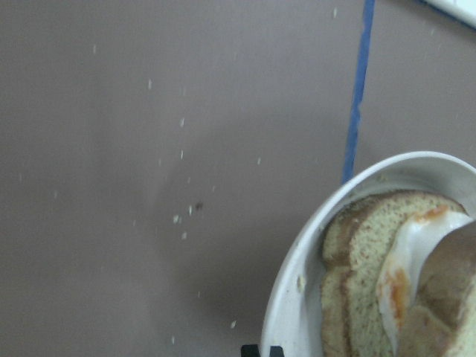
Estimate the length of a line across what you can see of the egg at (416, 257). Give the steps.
Physical size ≈ 6.5 cm
Opposite edges: (382, 318), (445, 206)
Apparent size = √((445 − 382)² + (318 − 206)²) = 129 px
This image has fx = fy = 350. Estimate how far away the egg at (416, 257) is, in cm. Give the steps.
Distance from the camera = focal length × physical size / apparent size = 350 × 6.5 / 129 = 17.6 cm
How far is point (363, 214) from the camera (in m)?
0.167
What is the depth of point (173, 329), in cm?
20.0
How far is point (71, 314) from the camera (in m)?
0.181
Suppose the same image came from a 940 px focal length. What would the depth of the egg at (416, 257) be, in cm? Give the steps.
Distance from the camera = focal length × physical size / apparent size = 940 × 6.5 / 129 = 47.4 cm
